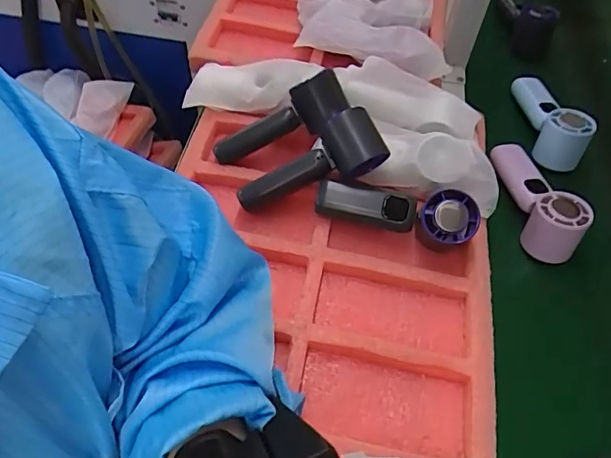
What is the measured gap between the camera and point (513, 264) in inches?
21.24

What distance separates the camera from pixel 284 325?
432mm

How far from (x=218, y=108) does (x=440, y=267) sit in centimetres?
29.4

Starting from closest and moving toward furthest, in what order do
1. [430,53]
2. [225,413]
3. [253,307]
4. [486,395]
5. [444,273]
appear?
[225,413]
[253,307]
[486,395]
[444,273]
[430,53]

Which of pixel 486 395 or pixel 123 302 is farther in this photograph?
pixel 486 395

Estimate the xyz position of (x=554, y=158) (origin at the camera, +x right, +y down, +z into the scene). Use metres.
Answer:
(0.279, -0.080, 0.552)

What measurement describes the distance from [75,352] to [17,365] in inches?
1.10

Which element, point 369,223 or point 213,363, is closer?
point 213,363

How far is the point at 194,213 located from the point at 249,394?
14.5 cm

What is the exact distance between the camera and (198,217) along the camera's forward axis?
0.376m

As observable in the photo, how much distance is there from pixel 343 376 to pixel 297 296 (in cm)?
8.1

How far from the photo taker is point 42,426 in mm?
260

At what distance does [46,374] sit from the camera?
0.796 feet

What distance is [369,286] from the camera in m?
0.472

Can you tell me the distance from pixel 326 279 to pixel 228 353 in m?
0.175

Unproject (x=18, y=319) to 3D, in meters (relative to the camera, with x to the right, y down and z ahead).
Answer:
(-0.116, 0.037, 0.199)

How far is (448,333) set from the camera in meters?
0.447

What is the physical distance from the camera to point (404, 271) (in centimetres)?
46.8

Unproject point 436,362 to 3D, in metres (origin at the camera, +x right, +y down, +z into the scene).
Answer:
(0.111, 0.113, 0.417)

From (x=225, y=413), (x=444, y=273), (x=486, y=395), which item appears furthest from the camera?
(x=444, y=273)

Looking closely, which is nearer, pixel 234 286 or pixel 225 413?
pixel 225 413

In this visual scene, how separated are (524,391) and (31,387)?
1.806 feet

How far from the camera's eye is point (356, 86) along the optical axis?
54.5 centimetres
